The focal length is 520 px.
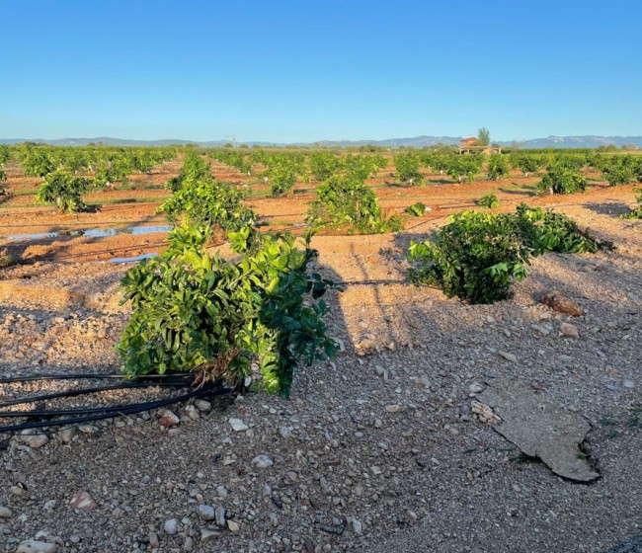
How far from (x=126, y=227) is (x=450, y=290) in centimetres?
1234

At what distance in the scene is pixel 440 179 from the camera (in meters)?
35.2

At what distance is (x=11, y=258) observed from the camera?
11352 millimetres

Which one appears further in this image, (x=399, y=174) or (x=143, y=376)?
(x=399, y=174)

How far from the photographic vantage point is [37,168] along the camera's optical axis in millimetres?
24703

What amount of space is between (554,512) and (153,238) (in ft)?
41.9

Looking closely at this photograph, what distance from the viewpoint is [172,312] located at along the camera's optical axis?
3.95 m

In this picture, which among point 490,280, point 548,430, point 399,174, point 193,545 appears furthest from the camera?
point 399,174

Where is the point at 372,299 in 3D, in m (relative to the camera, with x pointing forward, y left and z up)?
(7.09, -0.70, -0.31)

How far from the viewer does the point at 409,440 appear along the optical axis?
13.8 ft

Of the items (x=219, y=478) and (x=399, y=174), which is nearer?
(x=219, y=478)

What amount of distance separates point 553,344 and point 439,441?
248 centimetres

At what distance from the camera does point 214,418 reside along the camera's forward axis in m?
4.11

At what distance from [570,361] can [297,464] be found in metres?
3.36

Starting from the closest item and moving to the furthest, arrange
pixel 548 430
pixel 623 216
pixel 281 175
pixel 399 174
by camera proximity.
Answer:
pixel 548 430 < pixel 623 216 < pixel 281 175 < pixel 399 174

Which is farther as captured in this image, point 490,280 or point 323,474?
point 490,280

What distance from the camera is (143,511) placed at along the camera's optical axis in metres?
3.22

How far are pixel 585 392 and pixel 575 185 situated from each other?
19849mm

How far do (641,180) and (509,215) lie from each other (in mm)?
27175

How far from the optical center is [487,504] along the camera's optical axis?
356cm

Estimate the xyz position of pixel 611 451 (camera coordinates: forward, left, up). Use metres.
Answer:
(4.12, -2.29, -1.38)

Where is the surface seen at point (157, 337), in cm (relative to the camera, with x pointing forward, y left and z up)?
(436, 136, -50)

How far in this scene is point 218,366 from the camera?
4234mm
